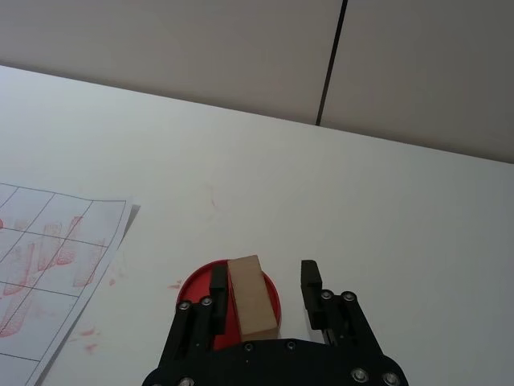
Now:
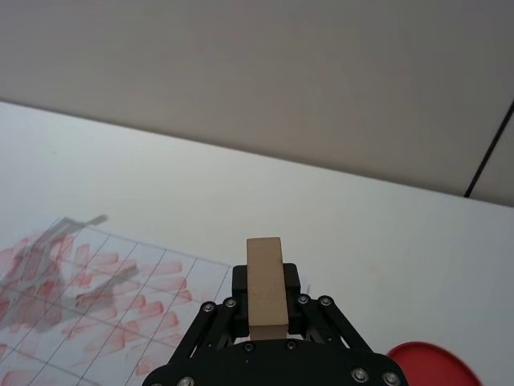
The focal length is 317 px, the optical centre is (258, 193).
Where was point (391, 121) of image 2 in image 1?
[244, 47]
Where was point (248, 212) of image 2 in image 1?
[96, 142]
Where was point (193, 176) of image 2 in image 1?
[39, 109]
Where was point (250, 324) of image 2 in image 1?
on the gripper
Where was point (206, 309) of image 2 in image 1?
on the gripper
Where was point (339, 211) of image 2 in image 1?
[193, 138]
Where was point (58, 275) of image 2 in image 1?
out of view
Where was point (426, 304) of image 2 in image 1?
[261, 214]
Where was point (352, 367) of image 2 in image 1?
on the gripper
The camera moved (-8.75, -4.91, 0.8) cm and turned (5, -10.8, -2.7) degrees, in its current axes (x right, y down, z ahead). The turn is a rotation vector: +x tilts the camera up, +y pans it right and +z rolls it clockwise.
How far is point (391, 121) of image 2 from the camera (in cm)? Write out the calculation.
Match in image 1: (244, 47)
Lens distortion: small
Without the rotation = (244, 47) rotated by (-5, 10.8, 2.7) degrees = (310, 79)
Parallax in x = 310 - 391 = -81 px
Pixels from centre = 310 - 258 = 52 px
Depth = (focal length * move right - pixels from centre * move ahead) / parallax = (317 * (-8.75) - 52 * 0.8) / (-81) = (-2773.75 - 41.6) / (-81) = -2815.35 / (-81) = 34.8 cm
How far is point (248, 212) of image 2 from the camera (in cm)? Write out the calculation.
Match in image 1: (96, 142)
Lens distortion: small
Without the rotation = (96, 142) rotated by (-5, 10.8, 2.7) degrees = (168, 167)
Parallax in x = 168 - 248 = -80 px
Pixels from centre = 168 - 258 = -90 px
Depth = (focal length * move right - pixels from centre * move ahead) / parallax = (317 * (-8.75) - (-90) * 0.8) / (-80) = (-2773.75 - (-72)) / (-80) = -2701.75 / (-80) = 33.8 cm
